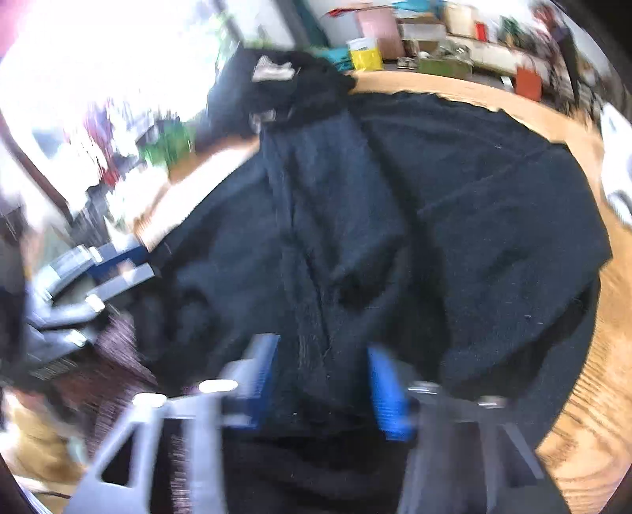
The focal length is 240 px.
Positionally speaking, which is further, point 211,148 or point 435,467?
point 211,148

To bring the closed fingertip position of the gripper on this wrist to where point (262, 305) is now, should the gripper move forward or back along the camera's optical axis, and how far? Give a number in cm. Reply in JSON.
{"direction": "forward", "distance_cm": 2.9}

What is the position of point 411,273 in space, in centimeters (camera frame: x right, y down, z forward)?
(5.7, -0.1, 13.7)

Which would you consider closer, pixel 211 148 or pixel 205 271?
pixel 205 271

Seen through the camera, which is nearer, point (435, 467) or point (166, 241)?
point (435, 467)

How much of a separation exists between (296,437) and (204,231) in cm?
21.0

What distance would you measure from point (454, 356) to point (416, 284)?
1.89 inches

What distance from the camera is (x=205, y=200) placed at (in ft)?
0.85

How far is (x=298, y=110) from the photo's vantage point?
0.30 metres

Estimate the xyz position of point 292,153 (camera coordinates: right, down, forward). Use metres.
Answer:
(-0.026, -0.137, 0.250)

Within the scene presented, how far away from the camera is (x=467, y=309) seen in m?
0.12

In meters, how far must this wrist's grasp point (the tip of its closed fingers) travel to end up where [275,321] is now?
0.03

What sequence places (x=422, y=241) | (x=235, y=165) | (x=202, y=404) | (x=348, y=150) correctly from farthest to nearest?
(x=235, y=165)
(x=348, y=150)
(x=422, y=241)
(x=202, y=404)

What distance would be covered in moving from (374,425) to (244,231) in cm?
18.4

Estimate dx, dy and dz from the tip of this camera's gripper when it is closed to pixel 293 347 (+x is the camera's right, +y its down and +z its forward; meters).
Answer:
(-0.014, 0.006, 0.007)

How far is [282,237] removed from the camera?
0.606ft

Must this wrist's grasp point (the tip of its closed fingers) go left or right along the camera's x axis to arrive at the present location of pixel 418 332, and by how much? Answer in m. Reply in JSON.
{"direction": "right", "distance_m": 0.054}

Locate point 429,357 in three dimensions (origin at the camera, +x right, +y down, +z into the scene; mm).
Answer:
(60, 43, 112)

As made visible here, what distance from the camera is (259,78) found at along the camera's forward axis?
0.34 metres

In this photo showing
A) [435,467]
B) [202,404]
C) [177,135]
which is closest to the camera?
[435,467]

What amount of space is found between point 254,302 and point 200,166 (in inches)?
13.12

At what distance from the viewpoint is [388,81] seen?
350mm

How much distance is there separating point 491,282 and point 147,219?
45.7cm

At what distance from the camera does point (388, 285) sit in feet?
0.44

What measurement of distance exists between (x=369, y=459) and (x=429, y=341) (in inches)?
2.79

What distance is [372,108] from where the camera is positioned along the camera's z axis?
0.28 m

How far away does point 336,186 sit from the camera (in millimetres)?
198
